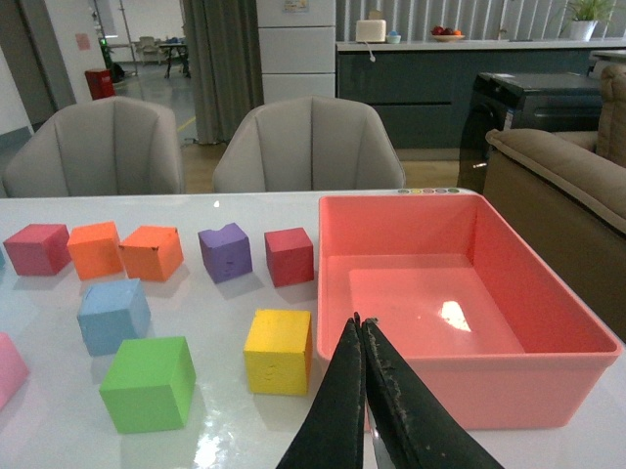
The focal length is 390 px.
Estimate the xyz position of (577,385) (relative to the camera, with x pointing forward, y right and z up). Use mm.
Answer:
(323, 221, -123)

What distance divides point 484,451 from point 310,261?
1.630 feet

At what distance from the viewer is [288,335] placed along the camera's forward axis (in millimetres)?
386

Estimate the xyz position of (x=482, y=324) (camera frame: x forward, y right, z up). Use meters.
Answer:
(0.484, 0.211, -0.107)

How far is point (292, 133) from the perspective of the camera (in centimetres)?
103.9

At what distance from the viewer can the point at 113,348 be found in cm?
44.9

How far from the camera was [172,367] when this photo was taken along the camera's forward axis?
1.159 feet

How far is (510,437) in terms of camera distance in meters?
0.357

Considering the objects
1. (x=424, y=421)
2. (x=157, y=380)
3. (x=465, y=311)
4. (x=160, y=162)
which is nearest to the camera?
(x=424, y=421)

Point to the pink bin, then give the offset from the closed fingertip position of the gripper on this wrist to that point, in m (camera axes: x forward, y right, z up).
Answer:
[509, 392], offset (0.227, 0.158, -0.107)

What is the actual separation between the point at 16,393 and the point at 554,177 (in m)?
1.456

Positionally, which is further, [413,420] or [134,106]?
[134,106]

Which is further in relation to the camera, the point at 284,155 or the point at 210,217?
the point at 284,155

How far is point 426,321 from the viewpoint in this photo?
492mm

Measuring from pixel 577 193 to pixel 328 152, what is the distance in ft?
2.524

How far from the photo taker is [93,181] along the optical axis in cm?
107.4

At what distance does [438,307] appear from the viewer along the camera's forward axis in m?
0.516

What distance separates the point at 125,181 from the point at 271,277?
0.697m
